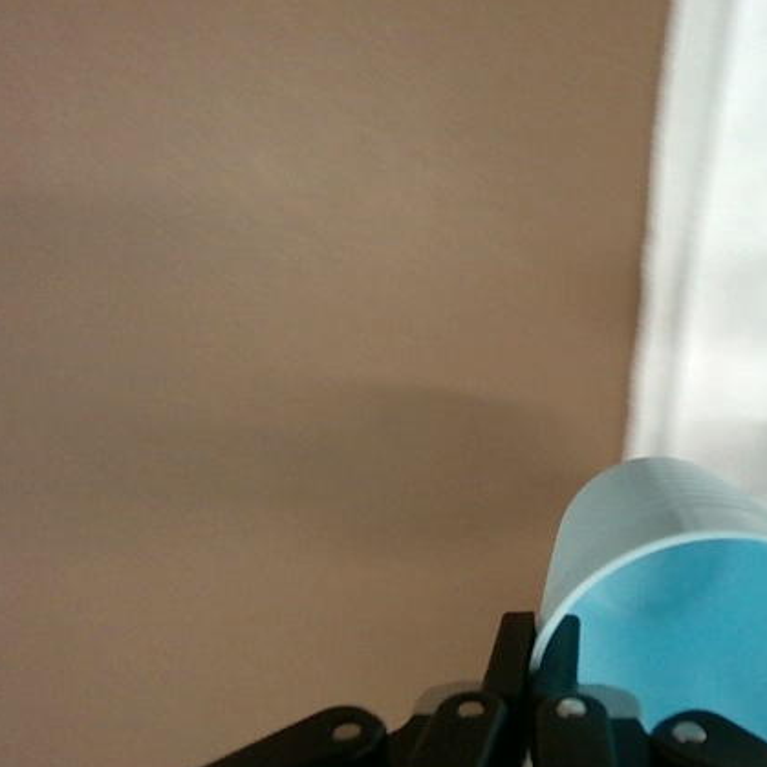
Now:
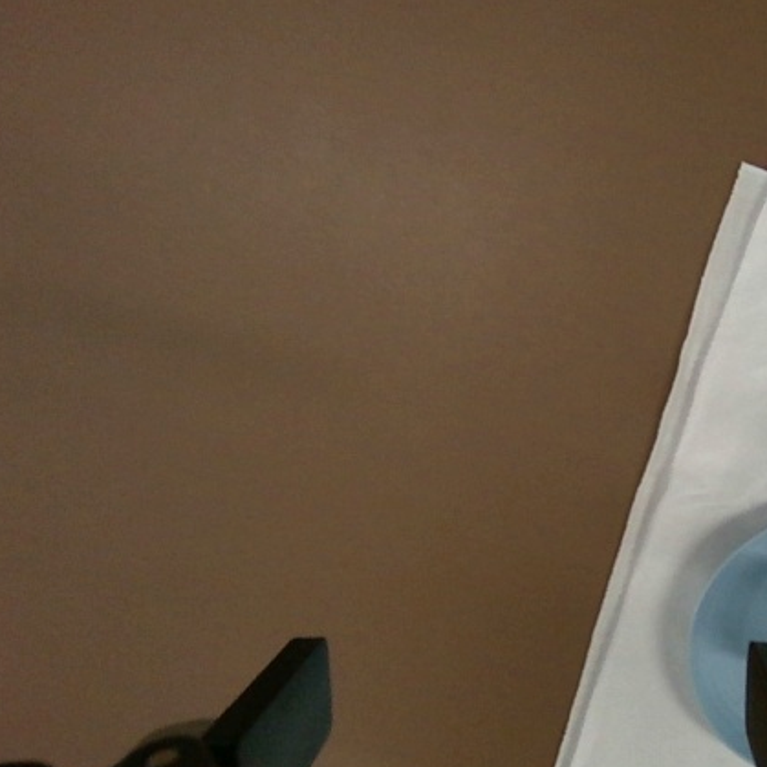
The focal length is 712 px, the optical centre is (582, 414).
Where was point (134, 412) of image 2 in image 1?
out of view
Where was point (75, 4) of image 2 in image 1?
out of view
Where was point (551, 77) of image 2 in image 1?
out of view
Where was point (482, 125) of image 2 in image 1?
out of view
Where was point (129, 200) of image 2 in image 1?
out of view
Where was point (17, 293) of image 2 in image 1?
out of view
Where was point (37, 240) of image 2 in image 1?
out of view
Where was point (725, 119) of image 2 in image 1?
out of view
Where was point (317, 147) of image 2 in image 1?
out of view
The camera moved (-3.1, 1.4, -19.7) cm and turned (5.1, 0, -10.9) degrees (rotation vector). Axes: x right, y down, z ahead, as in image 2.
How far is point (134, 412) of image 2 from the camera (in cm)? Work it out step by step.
In image 1: out of view, so can't triangulate
Depth by eye ≈ 48.3 cm
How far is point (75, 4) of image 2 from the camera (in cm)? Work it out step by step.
In image 1: out of view, so can't triangulate
Depth by eye ≈ 44.4 cm
